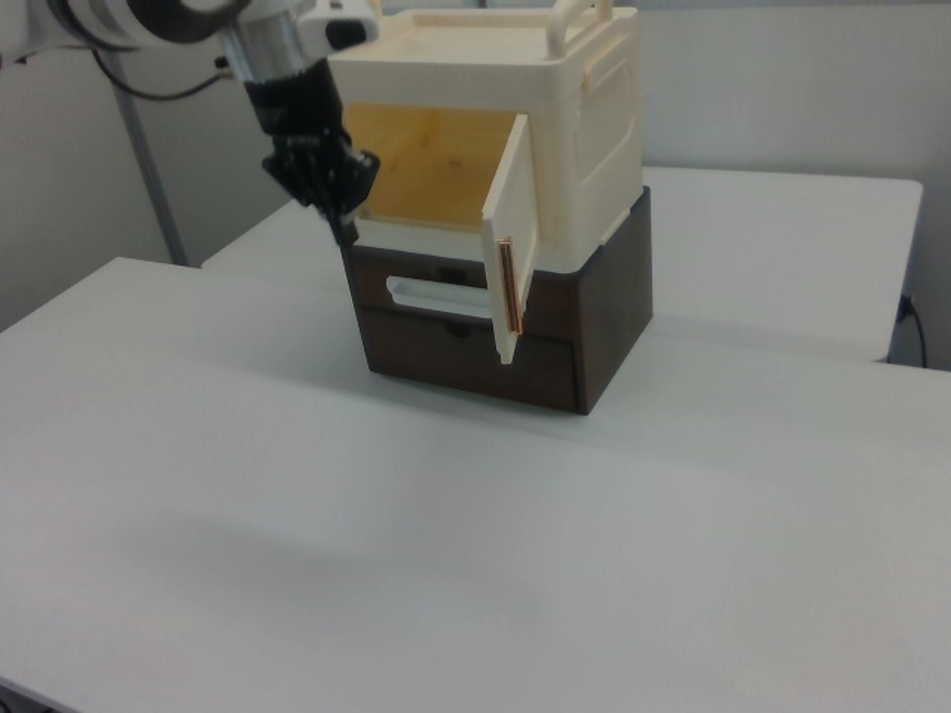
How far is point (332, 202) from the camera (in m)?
0.839
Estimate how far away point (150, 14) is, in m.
0.629
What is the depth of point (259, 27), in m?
0.715
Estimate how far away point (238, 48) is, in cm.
73.0
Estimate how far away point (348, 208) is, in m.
0.833
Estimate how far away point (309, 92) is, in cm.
76.1
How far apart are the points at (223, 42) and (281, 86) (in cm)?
5.6
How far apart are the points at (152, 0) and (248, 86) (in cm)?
15.7
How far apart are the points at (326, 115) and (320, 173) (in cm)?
5.7
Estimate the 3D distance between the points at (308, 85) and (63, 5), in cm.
19.1
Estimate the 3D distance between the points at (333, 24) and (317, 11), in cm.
1.6
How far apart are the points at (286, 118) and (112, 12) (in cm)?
16.6
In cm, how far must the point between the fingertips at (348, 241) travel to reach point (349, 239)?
1.4
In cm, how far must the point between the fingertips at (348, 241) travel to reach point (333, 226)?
2.5
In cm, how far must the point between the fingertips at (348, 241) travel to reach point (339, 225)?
2.8
